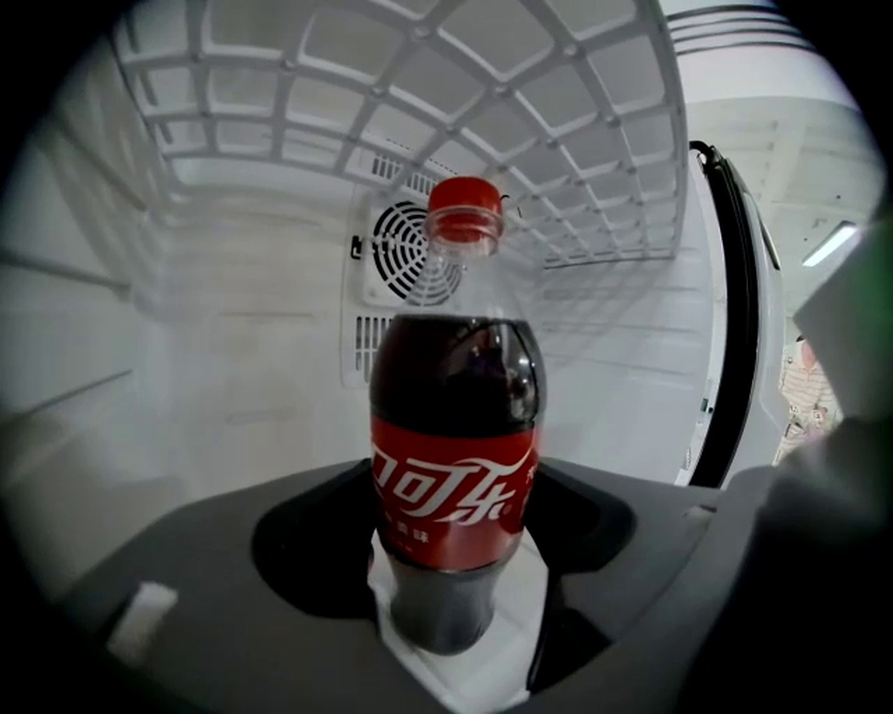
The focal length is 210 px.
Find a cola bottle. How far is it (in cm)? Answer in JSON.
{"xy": [456, 388], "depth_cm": 4.6}
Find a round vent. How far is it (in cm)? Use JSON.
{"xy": [401, 244], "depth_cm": 13.4}
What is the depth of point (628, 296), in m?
0.17
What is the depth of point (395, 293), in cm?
14.1
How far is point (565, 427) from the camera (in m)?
0.24
